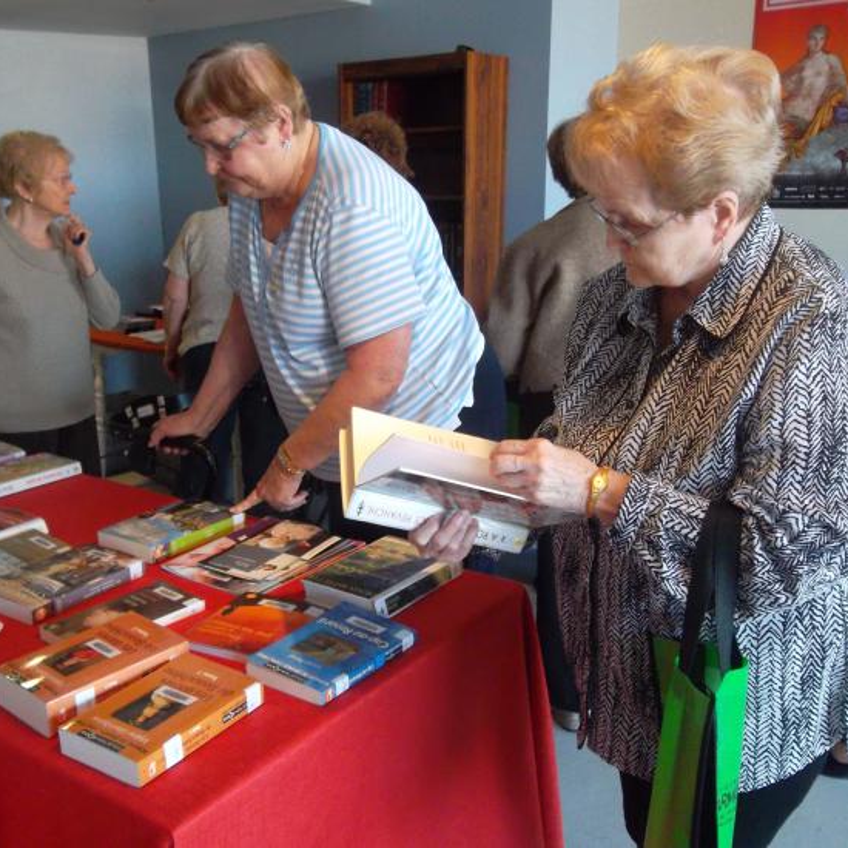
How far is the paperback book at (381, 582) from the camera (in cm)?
137.4
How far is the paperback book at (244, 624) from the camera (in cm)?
125.6
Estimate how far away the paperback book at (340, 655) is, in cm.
115.6
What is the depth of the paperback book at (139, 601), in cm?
131.4
